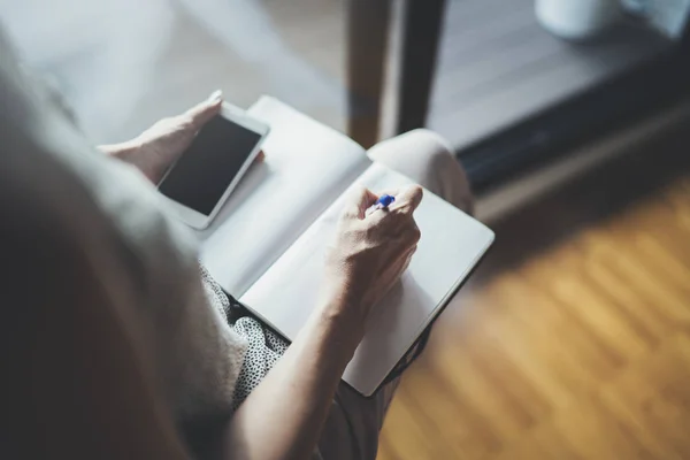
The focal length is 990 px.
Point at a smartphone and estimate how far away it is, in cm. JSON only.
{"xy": [213, 166], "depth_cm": 100.3}
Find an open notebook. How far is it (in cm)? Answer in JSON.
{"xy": [304, 228], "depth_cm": 99.9}
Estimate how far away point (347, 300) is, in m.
0.869
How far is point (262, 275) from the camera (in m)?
0.962
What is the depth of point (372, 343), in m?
0.921
